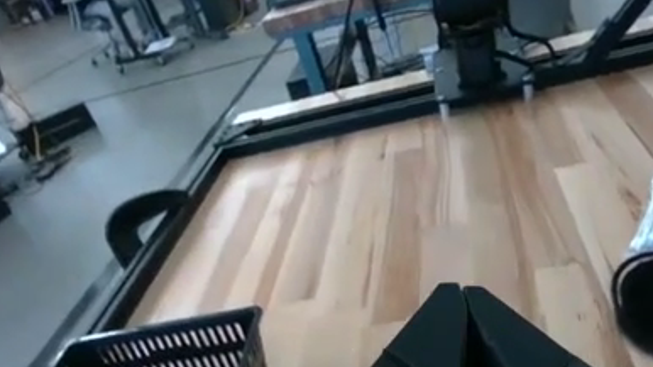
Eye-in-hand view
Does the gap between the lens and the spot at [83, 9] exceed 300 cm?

yes

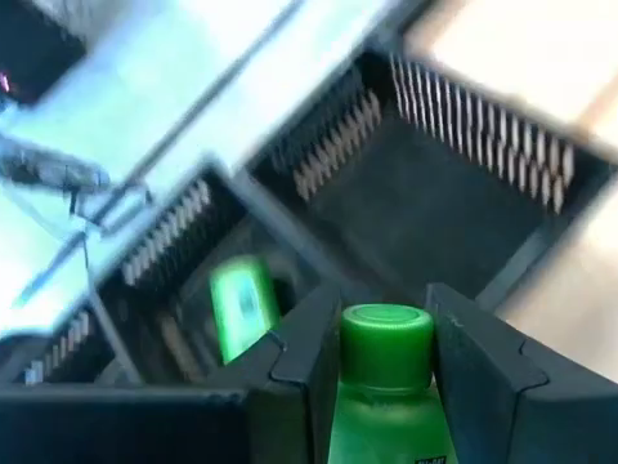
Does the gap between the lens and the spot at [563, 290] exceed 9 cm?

yes

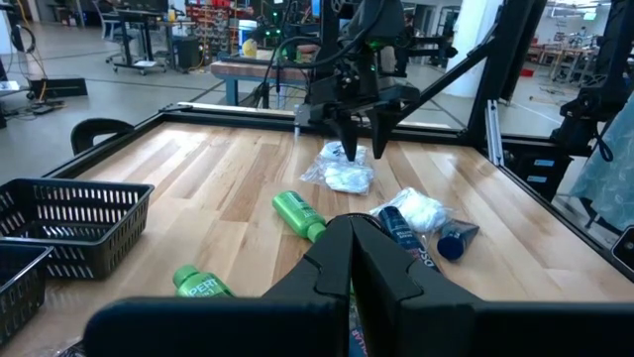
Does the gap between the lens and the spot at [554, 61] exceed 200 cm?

yes

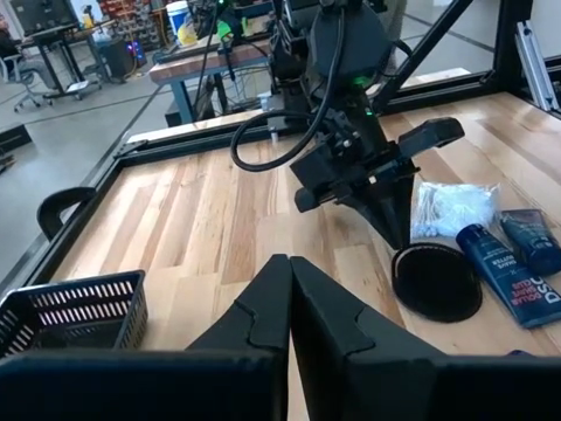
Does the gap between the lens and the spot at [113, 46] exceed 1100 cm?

no

